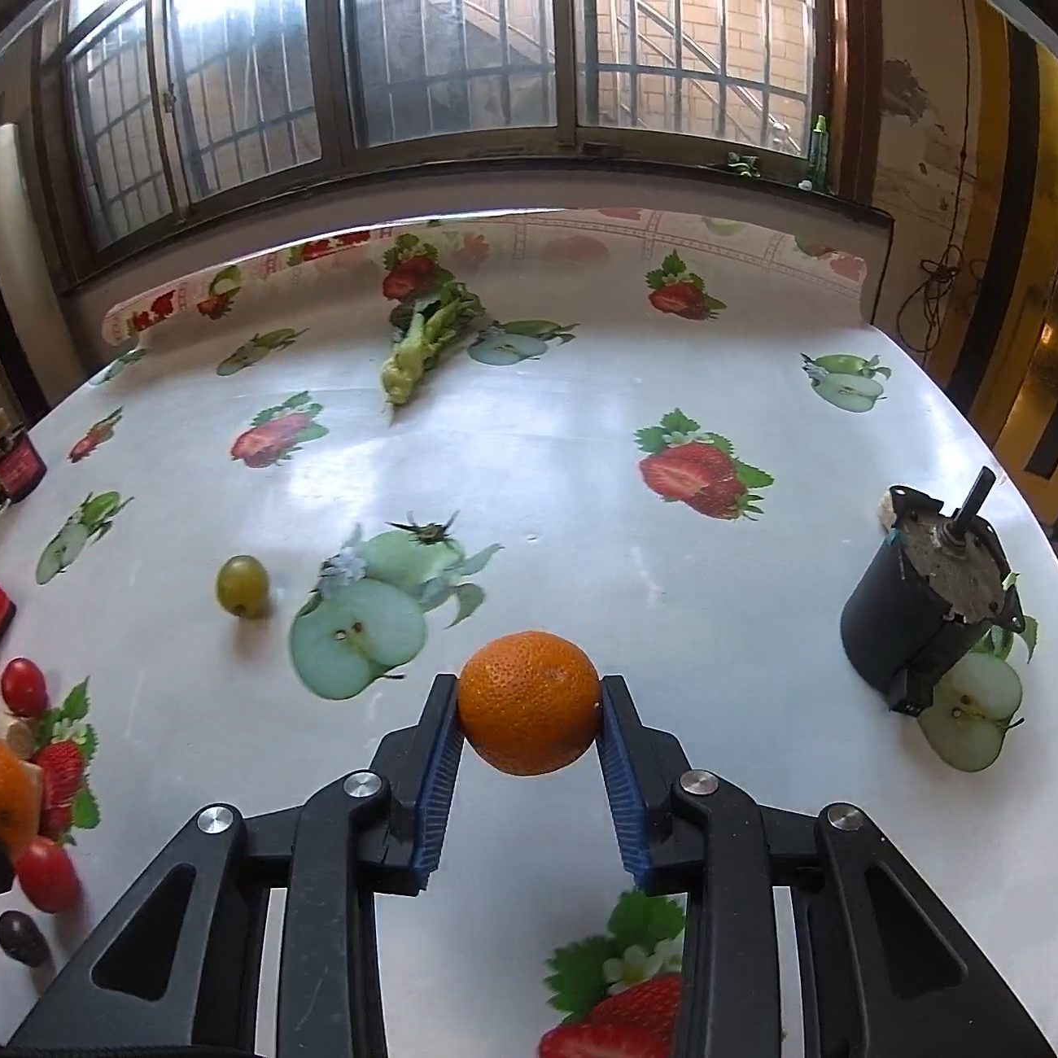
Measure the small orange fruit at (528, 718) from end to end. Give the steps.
Real span ≈ 3.4 cm
Edge pixels: (528, 631), (528, 775)
Span in the image = 775 − 631 = 144 px
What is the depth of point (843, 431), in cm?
27.6
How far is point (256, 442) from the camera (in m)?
0.297
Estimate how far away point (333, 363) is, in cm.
36.7
